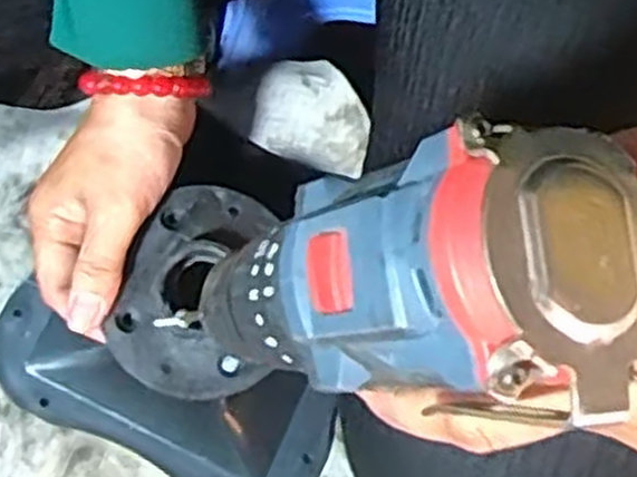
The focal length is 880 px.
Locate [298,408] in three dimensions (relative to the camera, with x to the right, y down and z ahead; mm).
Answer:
(-12, 89, 480)

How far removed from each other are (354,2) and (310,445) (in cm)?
26.5

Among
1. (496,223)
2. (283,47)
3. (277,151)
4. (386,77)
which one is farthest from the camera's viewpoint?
(283,47)

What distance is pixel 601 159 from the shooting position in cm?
19.8

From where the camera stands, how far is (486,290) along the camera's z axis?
181mm

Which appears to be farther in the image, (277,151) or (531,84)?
(277,151)

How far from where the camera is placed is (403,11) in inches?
17.90

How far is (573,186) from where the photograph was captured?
7.57 inches

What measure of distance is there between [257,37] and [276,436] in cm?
28.1

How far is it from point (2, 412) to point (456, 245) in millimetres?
357

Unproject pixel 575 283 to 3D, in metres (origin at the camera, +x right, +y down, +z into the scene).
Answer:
(0.052, 0.009, 0.188)

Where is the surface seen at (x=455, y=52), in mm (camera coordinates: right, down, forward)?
(65, -89, 422)

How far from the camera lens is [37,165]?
486mm

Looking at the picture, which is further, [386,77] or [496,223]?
[386,77]

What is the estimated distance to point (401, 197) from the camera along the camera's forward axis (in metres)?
0.197

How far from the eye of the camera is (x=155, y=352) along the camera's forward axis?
1.345 feet

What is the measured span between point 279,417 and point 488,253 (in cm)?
31.6

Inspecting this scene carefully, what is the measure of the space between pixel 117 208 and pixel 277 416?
15.2cm

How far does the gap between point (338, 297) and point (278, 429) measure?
0.277 metres

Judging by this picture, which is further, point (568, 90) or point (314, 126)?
point (314, 126)

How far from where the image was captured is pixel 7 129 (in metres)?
0.497

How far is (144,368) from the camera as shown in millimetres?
410

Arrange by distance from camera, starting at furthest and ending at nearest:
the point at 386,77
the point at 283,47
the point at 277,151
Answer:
the point at 283,47
the point at 277,151
the point at 386,77
